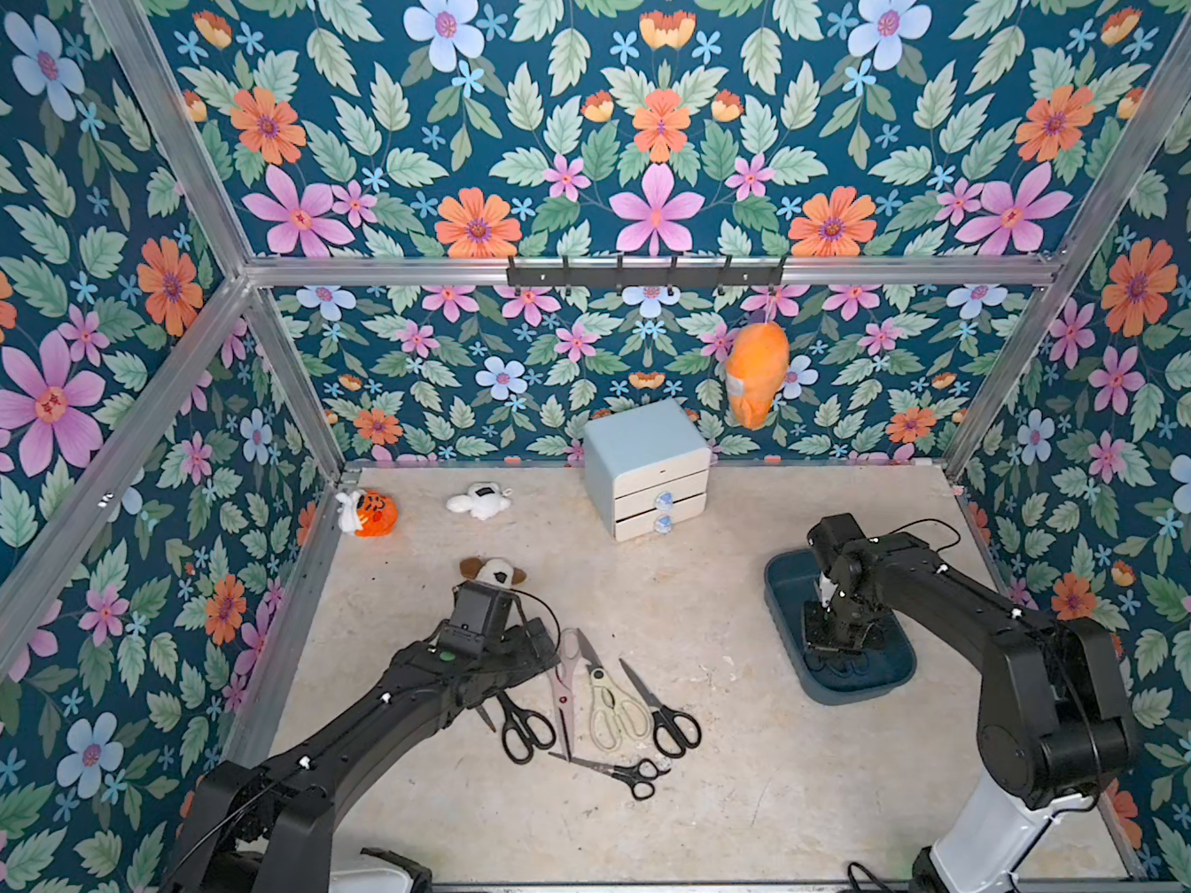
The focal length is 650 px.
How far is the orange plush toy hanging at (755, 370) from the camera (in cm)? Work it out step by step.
True size ≈ 14.7 cm
Edge pixels: (733, 413), (777, 326)
Apparent size = √((777 − 733)² + (413 − 326)²) = 97 px
Distance from the camera = focal length × true size ÷ apparent size = 650 × 14.7 ÷ 97 = 98.5 cm
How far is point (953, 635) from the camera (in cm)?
58.9
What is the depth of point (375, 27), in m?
0.735
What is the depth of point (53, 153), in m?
0.655
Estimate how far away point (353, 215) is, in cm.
90.2
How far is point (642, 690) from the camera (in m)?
0.942
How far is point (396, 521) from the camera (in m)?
1.124
